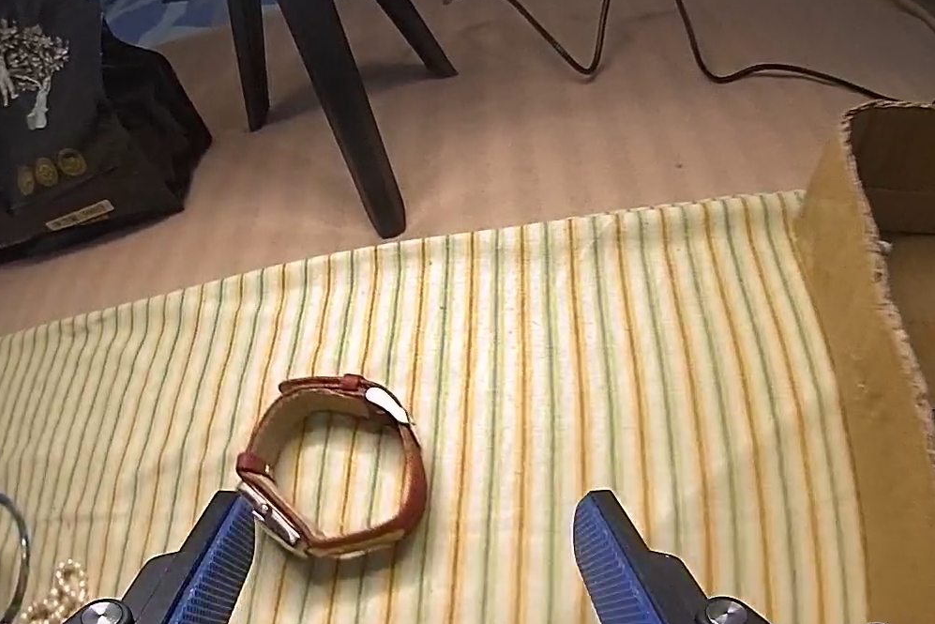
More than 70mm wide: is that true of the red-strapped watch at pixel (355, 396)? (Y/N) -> N
